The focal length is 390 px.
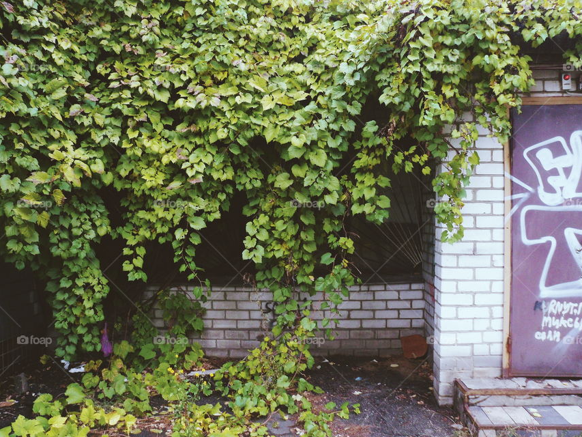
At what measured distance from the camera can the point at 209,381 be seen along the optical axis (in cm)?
397

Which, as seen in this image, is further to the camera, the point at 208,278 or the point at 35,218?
the point at 208,278

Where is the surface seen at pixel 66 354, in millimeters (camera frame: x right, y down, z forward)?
(-2163, 1306, 3793)

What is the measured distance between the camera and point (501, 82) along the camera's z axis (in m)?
2.97

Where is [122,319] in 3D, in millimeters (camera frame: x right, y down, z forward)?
(-1905, 1146, 4445)

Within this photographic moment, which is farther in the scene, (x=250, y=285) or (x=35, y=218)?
(x=250, y=285)

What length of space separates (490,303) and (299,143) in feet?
7.12

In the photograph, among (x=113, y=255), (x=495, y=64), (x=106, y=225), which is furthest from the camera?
(x=113, y=255)

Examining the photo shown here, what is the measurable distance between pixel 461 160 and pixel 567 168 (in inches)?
41.8

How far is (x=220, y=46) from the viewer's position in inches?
134

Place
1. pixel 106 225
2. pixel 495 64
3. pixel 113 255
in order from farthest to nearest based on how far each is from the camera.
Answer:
pixel 113 255 > pixel 106 225 > pixel 495 64

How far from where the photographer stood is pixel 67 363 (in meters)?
4.34

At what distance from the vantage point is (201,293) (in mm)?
4188

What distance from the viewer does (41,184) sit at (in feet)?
10.4

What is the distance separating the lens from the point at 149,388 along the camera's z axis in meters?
3.89

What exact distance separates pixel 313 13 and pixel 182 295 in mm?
3223

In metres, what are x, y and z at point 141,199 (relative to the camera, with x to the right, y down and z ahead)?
(-1.39, -0.18, 3.66)

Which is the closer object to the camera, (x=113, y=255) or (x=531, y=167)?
(x=531, y=167)

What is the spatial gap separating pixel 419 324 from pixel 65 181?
384cm

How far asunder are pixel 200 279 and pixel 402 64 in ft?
10.2

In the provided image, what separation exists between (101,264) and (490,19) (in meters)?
4.26

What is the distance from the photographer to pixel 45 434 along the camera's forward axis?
288 cm

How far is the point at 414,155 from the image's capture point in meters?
3.63
